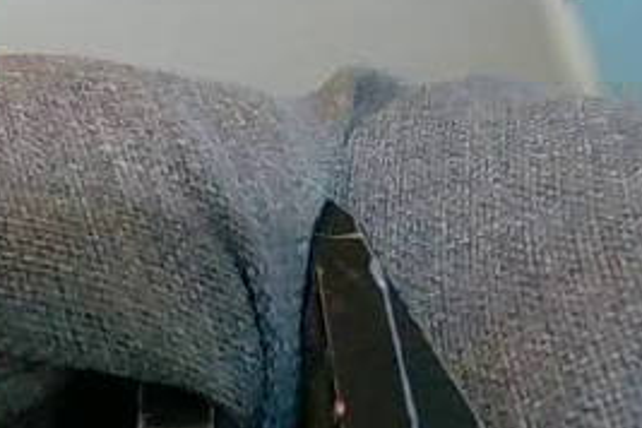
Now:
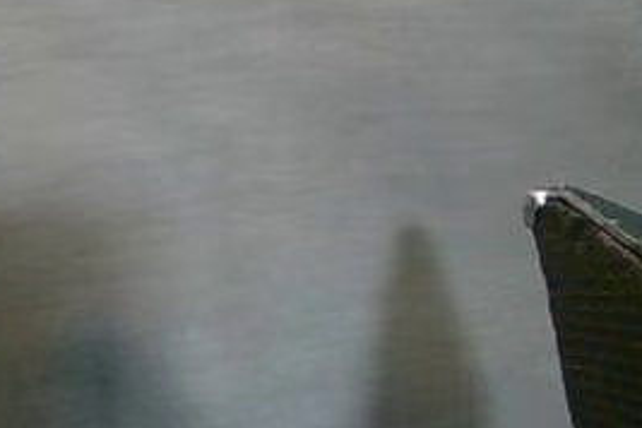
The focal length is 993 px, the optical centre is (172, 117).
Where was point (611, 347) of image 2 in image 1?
on the gripper
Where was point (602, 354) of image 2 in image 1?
on the gripper
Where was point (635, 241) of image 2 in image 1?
on the gripper
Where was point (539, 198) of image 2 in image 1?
on the gripper
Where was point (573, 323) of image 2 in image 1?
on the gripper
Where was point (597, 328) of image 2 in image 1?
on the gripper
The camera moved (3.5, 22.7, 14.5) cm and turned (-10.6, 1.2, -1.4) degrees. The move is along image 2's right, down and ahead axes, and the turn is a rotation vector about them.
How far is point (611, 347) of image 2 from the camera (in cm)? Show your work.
Match in image 1: it moves with the camera, so can't triangulate
Depth ≈ 9.2 cm
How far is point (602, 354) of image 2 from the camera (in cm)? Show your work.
Match in image 1: it moves with the camera, so can't triangulate
Depth ≈ 9.4 cm
